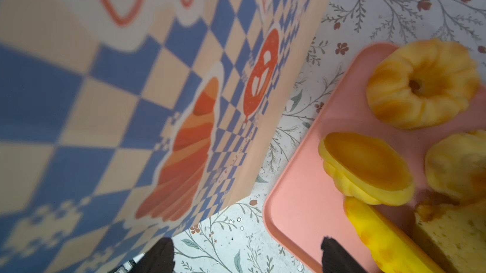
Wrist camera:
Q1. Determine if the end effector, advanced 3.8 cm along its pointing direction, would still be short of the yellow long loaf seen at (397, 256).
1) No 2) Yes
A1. 2

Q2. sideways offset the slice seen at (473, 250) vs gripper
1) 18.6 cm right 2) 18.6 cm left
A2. 1

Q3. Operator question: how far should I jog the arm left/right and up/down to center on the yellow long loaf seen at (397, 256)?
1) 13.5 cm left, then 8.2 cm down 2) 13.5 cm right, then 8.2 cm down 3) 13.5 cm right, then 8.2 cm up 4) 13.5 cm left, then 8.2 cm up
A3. 2

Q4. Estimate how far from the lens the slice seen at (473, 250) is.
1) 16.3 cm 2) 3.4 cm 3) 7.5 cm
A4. 1

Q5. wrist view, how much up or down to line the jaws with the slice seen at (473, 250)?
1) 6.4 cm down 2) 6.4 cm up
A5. 1

